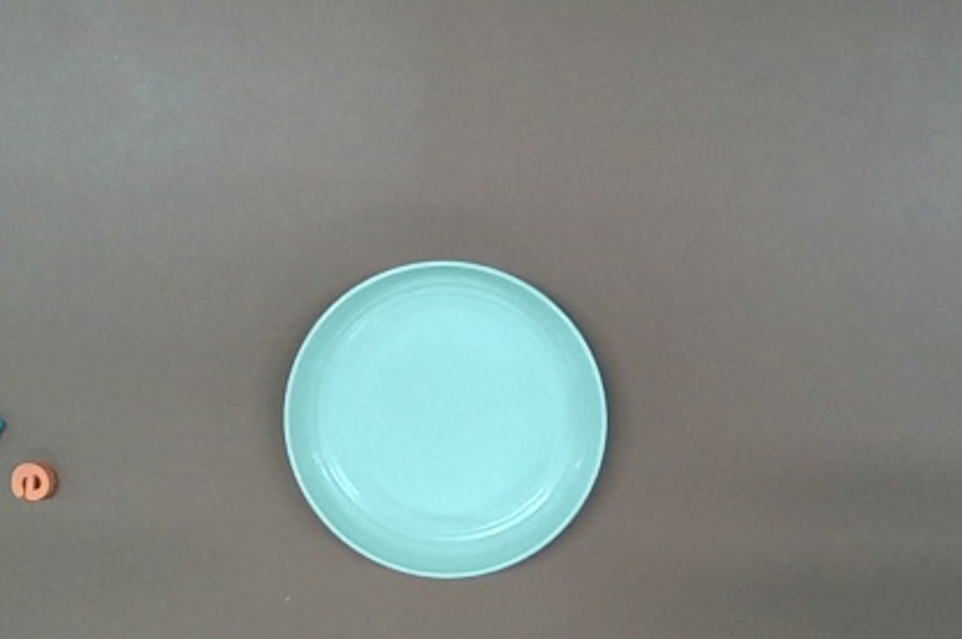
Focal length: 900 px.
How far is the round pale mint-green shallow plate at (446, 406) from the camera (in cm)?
55.7
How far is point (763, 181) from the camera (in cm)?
54.7
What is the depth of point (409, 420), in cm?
57.4
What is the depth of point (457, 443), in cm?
57.6
